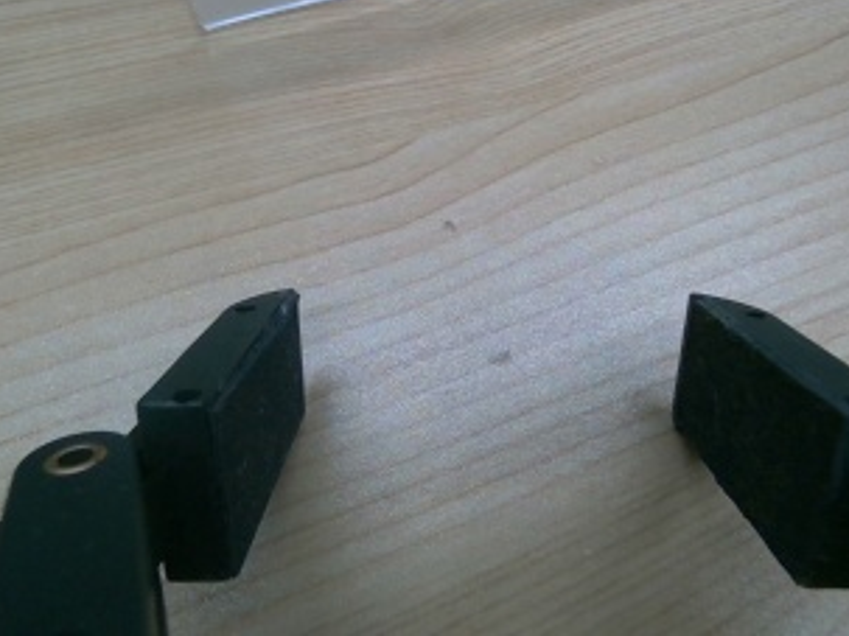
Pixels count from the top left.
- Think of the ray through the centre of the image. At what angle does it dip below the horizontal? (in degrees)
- 64°
